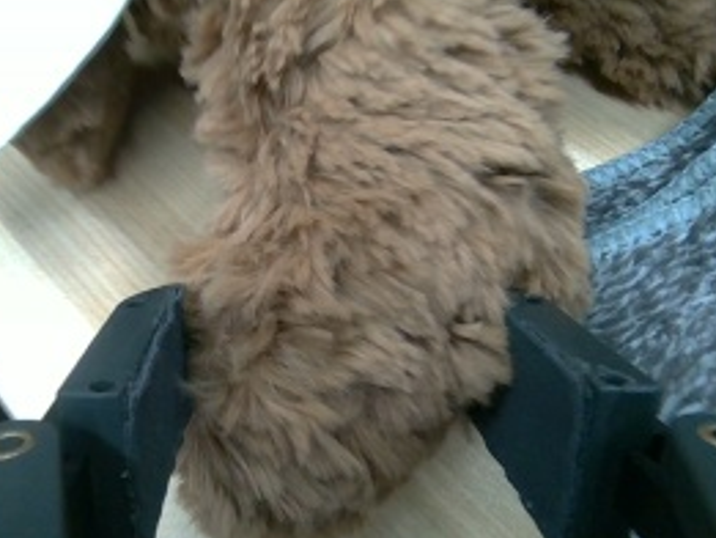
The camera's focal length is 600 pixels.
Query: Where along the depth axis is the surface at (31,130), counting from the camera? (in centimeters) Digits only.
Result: 14.2
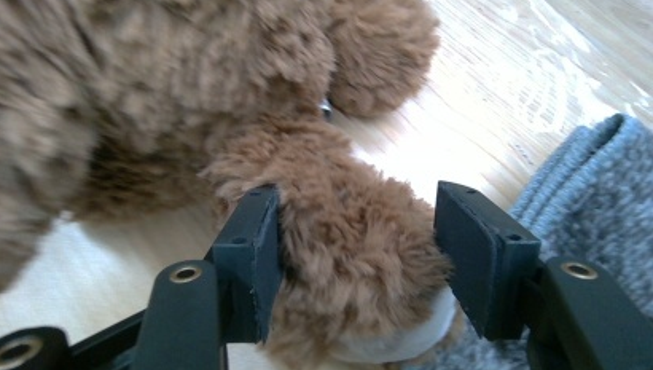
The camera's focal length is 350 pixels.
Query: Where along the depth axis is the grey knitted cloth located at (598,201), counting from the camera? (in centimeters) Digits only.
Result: 15.3
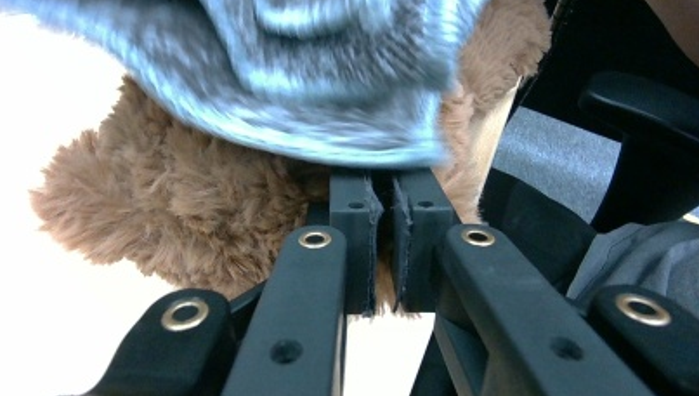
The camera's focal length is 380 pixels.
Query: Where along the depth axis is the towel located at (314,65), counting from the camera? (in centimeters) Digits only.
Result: 11.7
